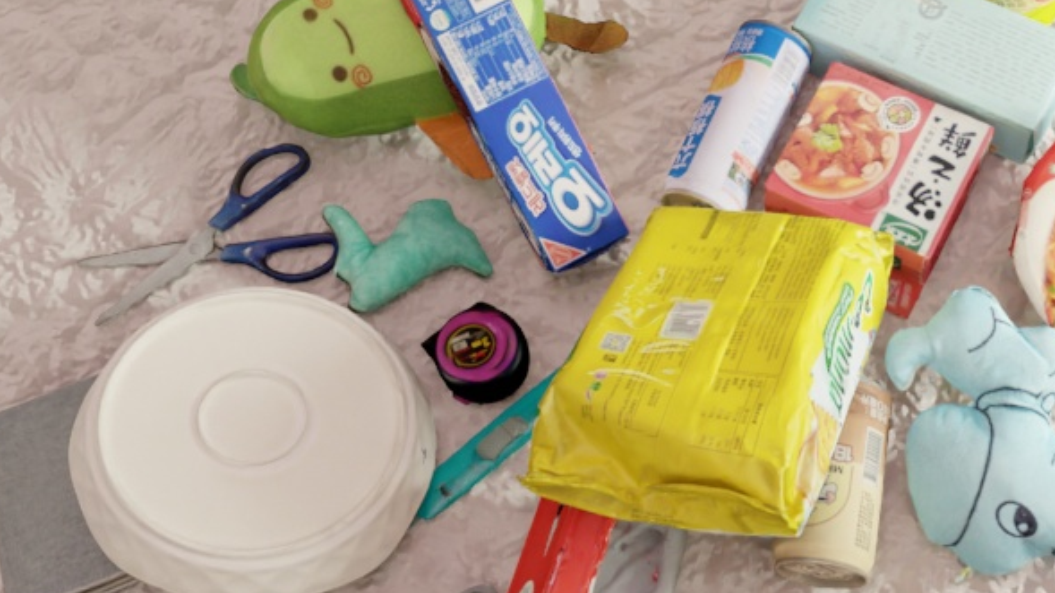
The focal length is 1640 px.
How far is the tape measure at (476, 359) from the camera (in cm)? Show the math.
Edge pixels: (457, 313), (508, 397)
Real size ≈ 6.0 cm
Size in pixels = sqrt((508 - 457)^2 + (397 - 313)^2) = 98 px
Depth = focal length * real size / size in pixels = 1640 * 6.0 / 98 = 100.4 cm
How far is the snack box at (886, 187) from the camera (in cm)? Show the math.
Edge pixels: (979, 120), (887, 310)
Real size ≈ 13.3 cm
Size in pixels = sqrt((979 - 887)^2 + (310 - 120)^2) = 211 px
Depth = focal length * real size / size in pixels = 1640 * 13.3 / 211 = 103.4 cm
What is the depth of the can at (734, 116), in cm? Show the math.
Edge pixels: (780, 27), (699, 206)
Real size ≈ 12.5 cm
Size in pixels = sqrt((780 - 699)^2 + (206 - 27)^2) = 196 px
Depth = focal length * real size / size in pixels = 1640 * 12.5 / 196 = 104.6 cm
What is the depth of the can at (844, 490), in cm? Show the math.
Edge pixels: (888, 391), (790, 578)
Real size ≈ 12.2 cm
Size in pixels = sqrt((888 - 790)^2 + (578 - 391)^2) = 211 px
Depth = focal length * real size / size in pixels = 1640 * 12.2 / 211 = 94.8 cm
